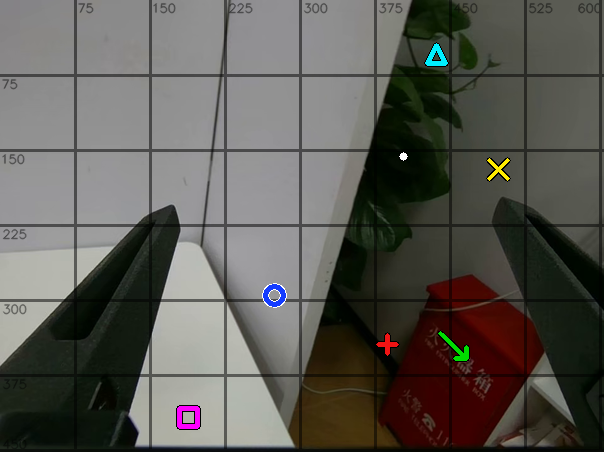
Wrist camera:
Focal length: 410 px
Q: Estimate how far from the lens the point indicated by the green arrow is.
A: 108.8 centimetres
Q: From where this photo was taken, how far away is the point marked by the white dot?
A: 93.3 centimetres
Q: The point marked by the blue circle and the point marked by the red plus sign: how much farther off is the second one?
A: 103.0 centimetres
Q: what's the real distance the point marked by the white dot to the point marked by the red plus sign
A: 98.6 centimetres
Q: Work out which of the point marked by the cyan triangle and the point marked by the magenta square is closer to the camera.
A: the point marked by the magenta square
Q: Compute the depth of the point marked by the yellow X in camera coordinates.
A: 118.4 centimetres
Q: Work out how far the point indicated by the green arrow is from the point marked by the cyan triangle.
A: 89.5 centimetres
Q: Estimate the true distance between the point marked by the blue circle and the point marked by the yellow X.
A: 86.2 centimetres
